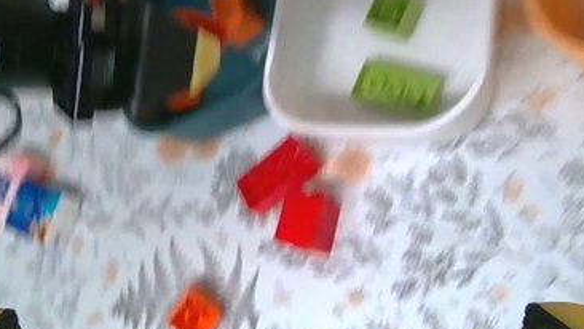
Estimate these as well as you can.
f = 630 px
A curtain is raised over the photo from its bottom edge. Which of the red lego at (x=291, y=165) or the green brick at (x=386, y=85) gets covered first?
The red lego
Poking the green brick at (x=386, y=85) so it drifts away from the red lego at (x=291, y=165): right or left side, as the camera sees it?
Left
The green brick at (x=386, y=85) lands on which side, right or left, if the image is flipped top-to-bottom?
Right
